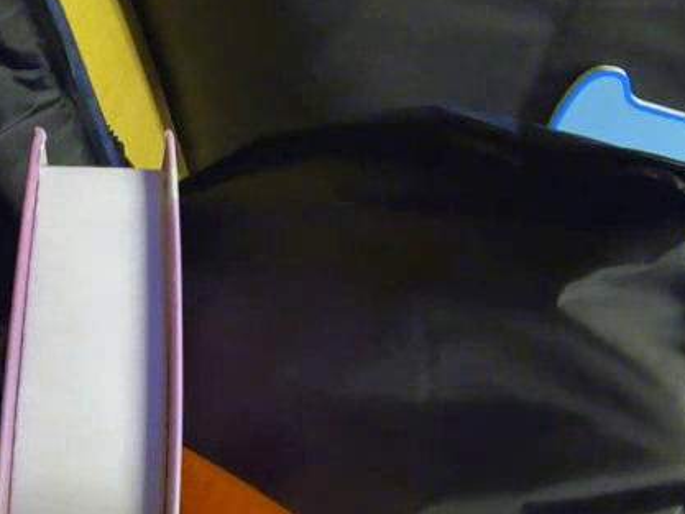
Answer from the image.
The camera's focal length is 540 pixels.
[request] Please determine how far apart the point at (x=137, y=288) and the pink-edged book at (x=87, y=445) are. (Unit: centimetres) Tell me briefly.
[reply] About 4.3 centimetres apart.
[request] Report the depth value at the pink-edged book at (x=87, y=445). (Unit: centimetres) Tell me briefly.
[reply] Roughly 9.3 centimetres from the viewpoint.
[request] Range to the point at (x=109, y=352)? (Unit: centimetres) Tell me briefly.
[reply] 10.4 centimetres or so.
[request] Could you estimate how far the point at (x=242, y=491) is from the camera? (Unit: centimetres) Answer in a sentence.
[reply] I'd say 11.4 centimetres.
[request] Distance from the point at (x=242, y=491) to the point at (x=104, y=434)? (Unit: centimetres) Tell me briefly.
[reply] Approximately 3.9 centimetres.
[request] Distance of the point at (x=109, y=352) relative to the point at (x=84, y=307)? (Unit: centimetres) Tell me briefly.
[reply] Just about 1.3 centimetres.
[request] Could you estimate how far the point at (x=51, y=355) is from the camera? (Unit: centimetres) Answer in a sentence.
[reply] The depth is 9.8 centimetres.
[request] depth from camera for the point at (x=36, y=281)
(Unit: centimetres) Tell me briefly.
[reply] 10.5 centimetres, roughly.
